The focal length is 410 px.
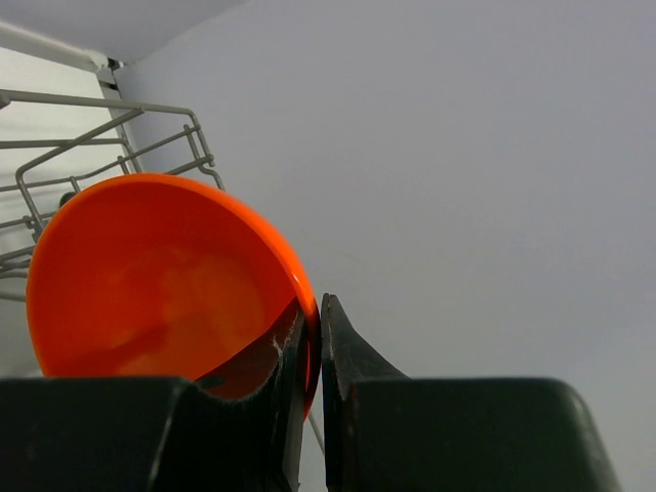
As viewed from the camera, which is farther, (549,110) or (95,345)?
(549,110)

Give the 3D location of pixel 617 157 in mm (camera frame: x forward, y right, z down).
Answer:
(379, 272, -87)

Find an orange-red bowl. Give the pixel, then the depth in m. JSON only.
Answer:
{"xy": [155, 278], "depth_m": 0.172}

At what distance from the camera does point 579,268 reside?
0.403 metres

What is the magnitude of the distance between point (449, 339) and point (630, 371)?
177 mm

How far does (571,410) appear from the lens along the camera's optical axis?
0.107 ft

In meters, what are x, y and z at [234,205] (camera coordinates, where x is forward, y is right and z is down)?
(0.128, -0.030, -0.014)

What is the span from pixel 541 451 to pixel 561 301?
444 mm

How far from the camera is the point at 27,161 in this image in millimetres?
350

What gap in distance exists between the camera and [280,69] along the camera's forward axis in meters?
0.461

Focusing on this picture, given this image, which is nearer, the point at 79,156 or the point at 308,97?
the point at 79,156

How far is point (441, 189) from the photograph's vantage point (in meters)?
0.432

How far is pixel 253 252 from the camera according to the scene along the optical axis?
6.30 inches

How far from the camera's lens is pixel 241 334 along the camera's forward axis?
0.567 feet

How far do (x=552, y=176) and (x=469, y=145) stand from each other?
0.087m

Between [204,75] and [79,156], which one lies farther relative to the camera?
[204,75]

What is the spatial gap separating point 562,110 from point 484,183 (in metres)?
0.098

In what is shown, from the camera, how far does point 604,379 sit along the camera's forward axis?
0.410 m
